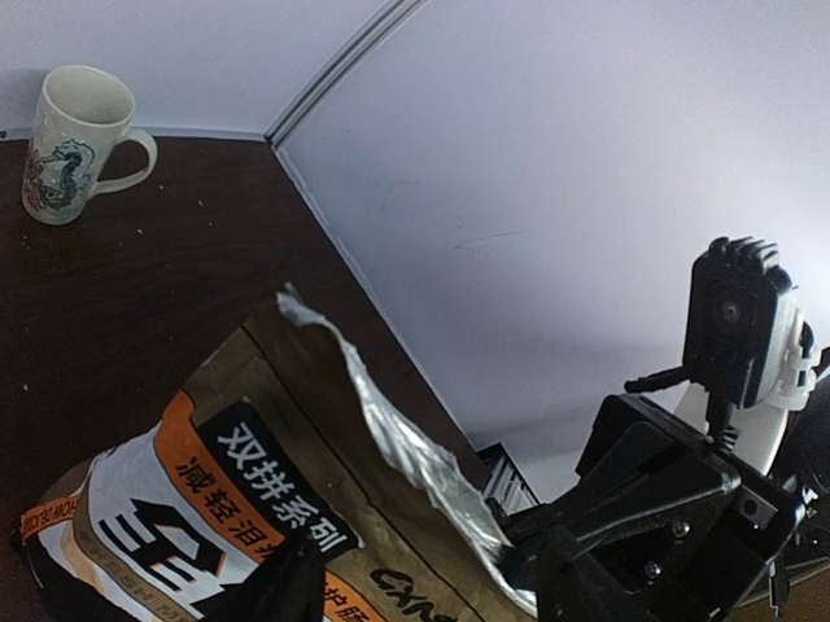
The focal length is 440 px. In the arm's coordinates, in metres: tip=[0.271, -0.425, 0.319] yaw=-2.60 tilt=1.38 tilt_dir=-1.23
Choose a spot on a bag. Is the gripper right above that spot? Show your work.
Bag: pixel (148, 551)
Going straight down, the gripper lands at: (137, 608)
Error right in the image ≈ -0.039 m (measured parallel to the ground, though from here the point appears right of the landing spot)
Error up in the image ≈ 0.005 m
Image right, in the arm's axes = (cos(yaw), sin(yaw)) = (cos(-2.60), sin(-2.60)) = (-0.857, -0.516)
Image up, in the arm's axes = (-sin(yaw), cos(yaw)) = (0.516, -0.857)
Move = error right * image right + error up * image up = -0.039 * (-0.857, -0.516) + 0.005 * (0.516, -0.857) = (0.036, 0.016) m
Goal = tip + move = (0.271, -0.425) + (0.036, 0.016) = (0.307, -0.409) m
Distance to move = sqrt(0.036^2 + 0.016^2) = 0.039 m
Lined up (within 0.02 m)? 0.039 >= 0.02, so no
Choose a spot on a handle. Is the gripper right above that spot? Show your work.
Handle: pixel (139, 136)
Going straight down, the gripper lands at: (137, 608)
Error right in the image ≈ -0.207 m
Error up in the image ≈ 0.309 m
Image right, in the arm's axes = (cos(yaw), sin(yaw)) = (cos(-2.60), sin(-2.60)) = (-0.857, -0.516)
Image up, in the arm's axes = (-sin(yaw), cos(yaw)) = (0.516, -0.857)
Move = error right * image right + error up * image up = -0.207 * (-0.857, -0.516) + 0.309 * (0.516, -0.857) = (0.337, -0.158) m
Goal = tip + move = (0.271, -0.425) + (0.337, -0.158) = (0.608, -0.583) m
Distance to move = sqrt(0.337^2 + (-0.158)^2) = 0.372 m
Lined up (within 0.02 m)? 0.372 >= 0.02, so no
